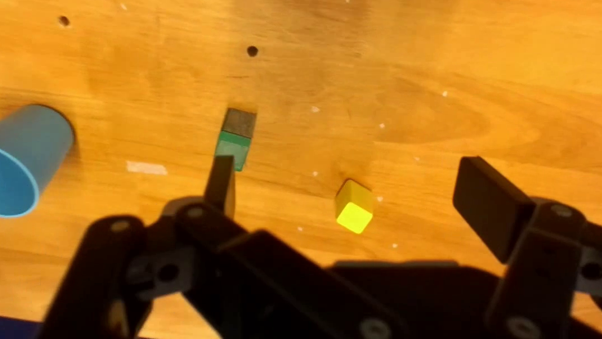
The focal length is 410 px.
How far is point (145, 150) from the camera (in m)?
0.411
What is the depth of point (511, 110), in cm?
35.8
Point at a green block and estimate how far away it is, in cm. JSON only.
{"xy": [236, 140], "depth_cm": 35.7}
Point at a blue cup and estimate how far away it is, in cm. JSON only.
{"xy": [19, 154], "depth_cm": 32.3}
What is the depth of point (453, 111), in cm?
36.3
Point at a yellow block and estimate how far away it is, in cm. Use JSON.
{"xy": [354, 207], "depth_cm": 38.5}
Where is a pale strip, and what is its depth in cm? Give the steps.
Location: (146, 166)
Endpoints: (126, 166), (167, 170)
Apparent size = √((167 − 126)² + (170 − 166)²) = 41 px
Actual size ≈ 4.2 cm
Distance from the camera = focal length × actual size ÷ apparent size = 410 × 4.2 ÷ 41 = 42.0 cm
